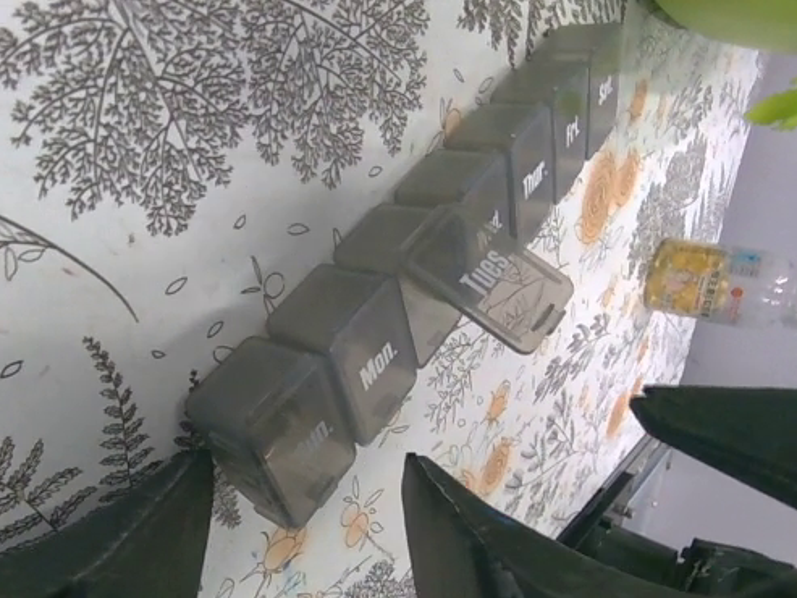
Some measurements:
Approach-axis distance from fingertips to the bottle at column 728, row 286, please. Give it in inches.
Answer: 9.0 in.
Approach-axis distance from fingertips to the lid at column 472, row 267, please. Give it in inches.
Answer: 1.9 in.
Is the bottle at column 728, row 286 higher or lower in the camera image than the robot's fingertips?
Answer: Higher.
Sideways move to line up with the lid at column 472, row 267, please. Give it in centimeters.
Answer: 4.3 cm to the right.
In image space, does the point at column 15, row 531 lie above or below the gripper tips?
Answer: Below.
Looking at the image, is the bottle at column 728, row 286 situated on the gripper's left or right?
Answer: Right.
